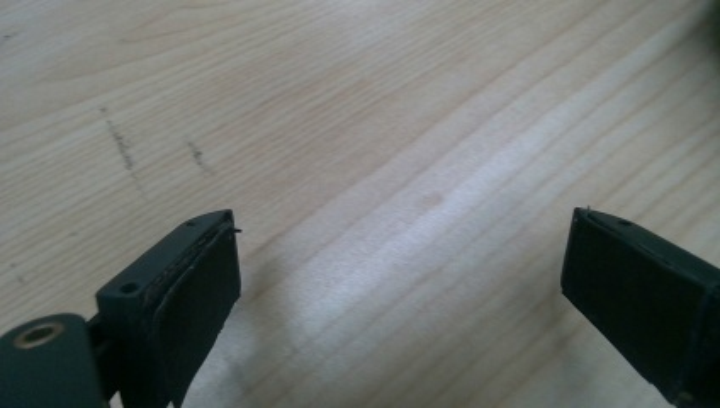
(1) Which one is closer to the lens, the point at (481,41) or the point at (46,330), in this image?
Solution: Of the point at (481,41) and the point at (46,330), the camera is closer to the point at (46,330).
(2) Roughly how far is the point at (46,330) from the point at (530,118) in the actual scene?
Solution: The point at (530,118) lies at a distance from the point at (46,330) of about 13.7 centimeters.
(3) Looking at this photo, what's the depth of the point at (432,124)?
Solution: The camera sees the point at (432,124) at a depth of 12.7 centimeters.
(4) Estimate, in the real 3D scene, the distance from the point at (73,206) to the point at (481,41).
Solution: Taking depth into account, the point at (73,206) and the point at (481,41) are 15.4 centimeters apart.
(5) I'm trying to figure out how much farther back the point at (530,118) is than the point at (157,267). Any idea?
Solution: The extra depth of the point at (530,118) over the point at (157,267) is 6.3 centimeters.
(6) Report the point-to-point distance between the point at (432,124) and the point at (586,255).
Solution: The vector from the point at (432,124) to the point at (586,255) has a length of 6.4 centimeters.
